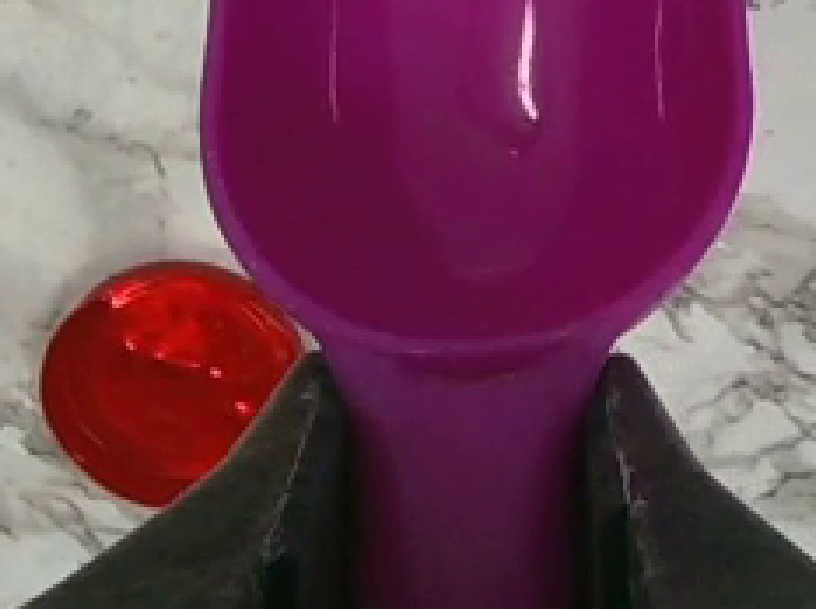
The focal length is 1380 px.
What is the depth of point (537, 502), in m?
0.125
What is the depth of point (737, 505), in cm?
10.2
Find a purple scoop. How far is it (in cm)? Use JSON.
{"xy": [478, 89], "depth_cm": 15.9}
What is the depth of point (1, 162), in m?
0.323
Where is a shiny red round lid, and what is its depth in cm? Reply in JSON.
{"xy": [173, 351], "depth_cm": 34.1}
